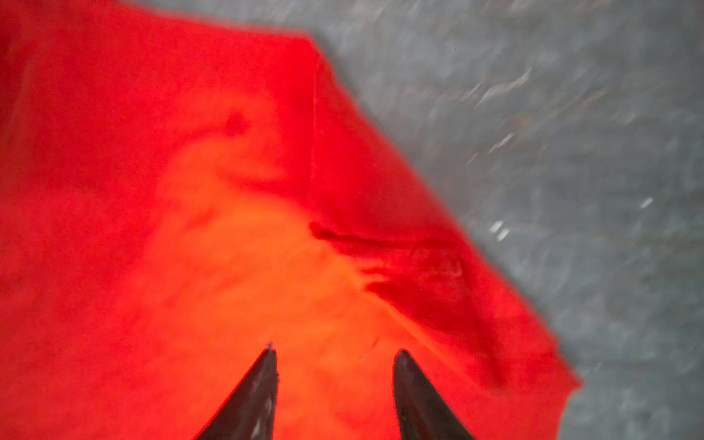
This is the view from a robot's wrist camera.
[request] Is the gripper going to be short of the red cloth located at (218, 219) even after moving 20 cm in the direction it points? Write 1 for yes and 0 for no.
[reply] 0
[request] Do we move right or left to line up with the red cloth located at (218, 219)?
[reply] left
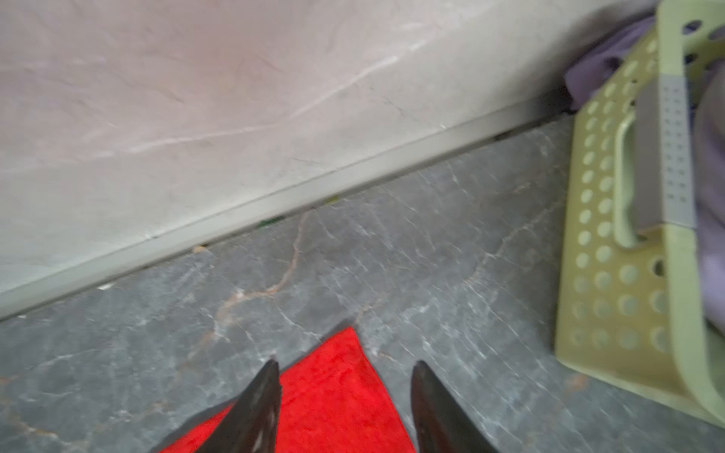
[request] Is the gripper going to be short of the red cloth located at (338, 416) even after moving 5.8 cm in the direction it points? Write 1 for yes and 0 for no.
[reply] 0
[request] Do we move right or left to line up with the basket located at (635, 335)?
[reply] right
